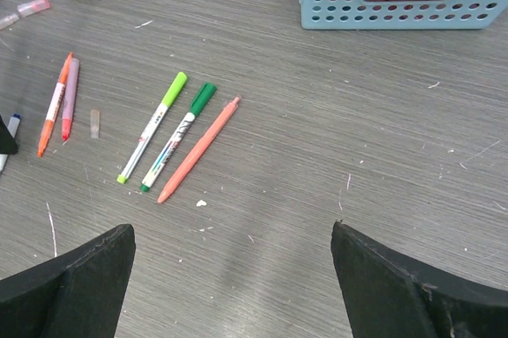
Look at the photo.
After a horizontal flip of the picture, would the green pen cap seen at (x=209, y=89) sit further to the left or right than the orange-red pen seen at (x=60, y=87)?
left

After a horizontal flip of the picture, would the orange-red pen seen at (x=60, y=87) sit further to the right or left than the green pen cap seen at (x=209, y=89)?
right

